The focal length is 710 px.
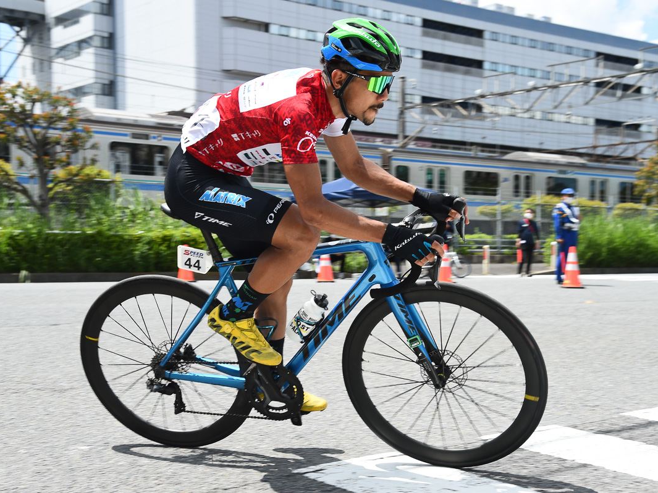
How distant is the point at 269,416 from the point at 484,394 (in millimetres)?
918

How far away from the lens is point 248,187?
3.10 meters

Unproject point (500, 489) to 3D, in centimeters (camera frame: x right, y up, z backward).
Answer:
(65, -92, -270)

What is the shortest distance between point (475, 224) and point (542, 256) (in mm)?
2804

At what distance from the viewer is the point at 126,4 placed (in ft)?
155

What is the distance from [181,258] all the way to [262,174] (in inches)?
735

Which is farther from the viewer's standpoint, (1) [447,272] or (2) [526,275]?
(2) [526,275]

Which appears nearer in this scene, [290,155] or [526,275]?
[290,155]

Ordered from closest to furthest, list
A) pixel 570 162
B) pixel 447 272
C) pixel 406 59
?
pixel 447 272, pixel 570 162, pixel 406 59

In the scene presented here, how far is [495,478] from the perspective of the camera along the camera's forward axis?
2.83 meters

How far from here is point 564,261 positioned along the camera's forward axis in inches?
587

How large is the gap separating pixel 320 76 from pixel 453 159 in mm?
26019

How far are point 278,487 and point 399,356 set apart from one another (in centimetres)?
74

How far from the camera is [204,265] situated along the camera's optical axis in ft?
10.5

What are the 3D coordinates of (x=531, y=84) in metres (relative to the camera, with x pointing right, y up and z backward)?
(7.60, 6.09, -26.88)

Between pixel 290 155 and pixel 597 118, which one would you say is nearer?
pixel 290 155

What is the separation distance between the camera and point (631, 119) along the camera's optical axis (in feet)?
225

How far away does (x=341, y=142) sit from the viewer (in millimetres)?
3232

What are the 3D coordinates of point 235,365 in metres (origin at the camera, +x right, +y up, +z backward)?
(-0.42, -0.54, -3.19)

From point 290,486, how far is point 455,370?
83cm

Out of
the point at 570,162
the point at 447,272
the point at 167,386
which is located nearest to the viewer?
the point at 167,386

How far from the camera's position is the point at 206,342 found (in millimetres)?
3316

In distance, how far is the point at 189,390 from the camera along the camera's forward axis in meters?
3.31
